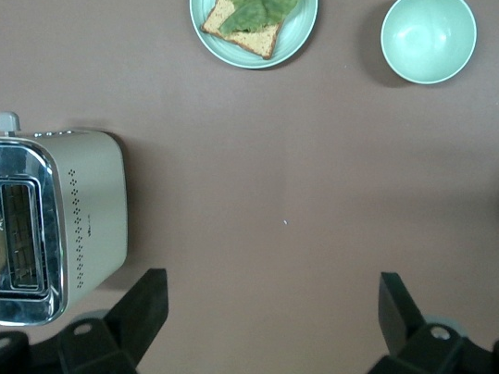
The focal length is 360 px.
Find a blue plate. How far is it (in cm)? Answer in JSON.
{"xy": [298, 24], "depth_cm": 55.9}
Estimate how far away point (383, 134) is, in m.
0.584
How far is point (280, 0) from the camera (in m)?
0.538
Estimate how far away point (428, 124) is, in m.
0.578
